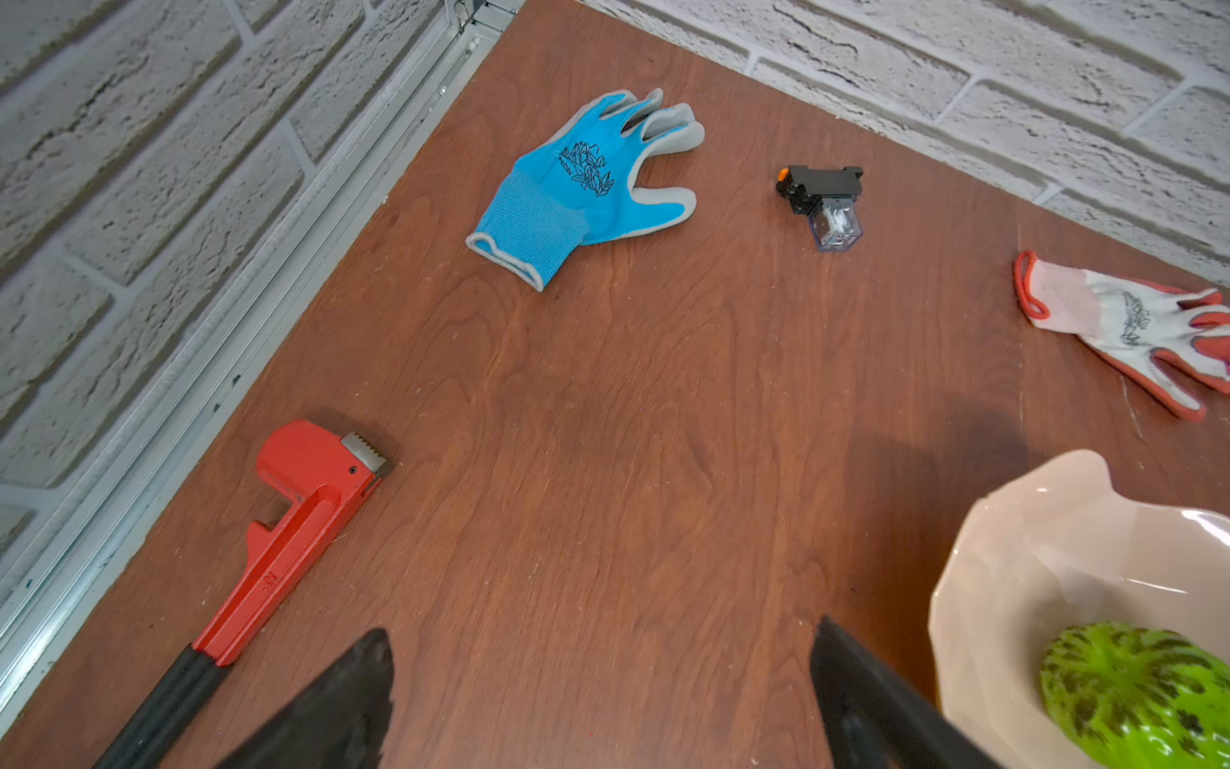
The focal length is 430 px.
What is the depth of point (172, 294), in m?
0.283
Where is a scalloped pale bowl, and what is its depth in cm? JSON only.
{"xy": [1065, 554], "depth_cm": 28.8}
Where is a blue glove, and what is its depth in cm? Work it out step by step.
Location: (570, 201)
Edges: (558, 131), (611, 239)
Span in pixels = sqrt((611 - 558)**2 + (239 - 131)**2) = 120 px
Physical span ~ 9.1 cm
Depth = focal length * physical span / span in pixels = 430 * 9.1 / 120 = 32.6 cm
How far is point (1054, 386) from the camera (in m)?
0.362
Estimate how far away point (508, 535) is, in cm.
25.7
